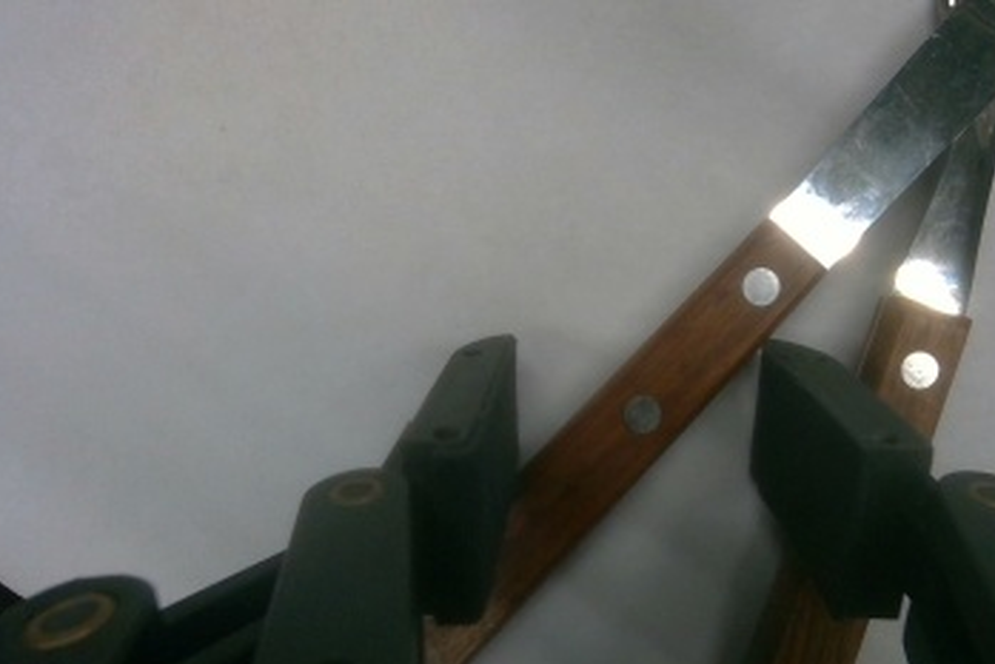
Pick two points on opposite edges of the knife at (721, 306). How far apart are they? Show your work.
Physical span: about 1.4 cm
Edge pixels: (699, 285), (760, 344)
Span in the image = sqrt((760 - 699)^2 + (344 - 285)^2) = 85 px
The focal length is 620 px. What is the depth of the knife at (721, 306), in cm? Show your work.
Distance = focal length * physical span / span in the image = 620 * 1.4 / 85 = 10.2 cm
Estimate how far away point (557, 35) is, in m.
0.111
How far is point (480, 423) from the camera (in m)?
0.070
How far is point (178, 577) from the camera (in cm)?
11.0
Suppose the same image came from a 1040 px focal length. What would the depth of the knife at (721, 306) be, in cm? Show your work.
Distance = focal length * physical span / span in the image = 1040 * 1.4 / 85 = 17.1 cm
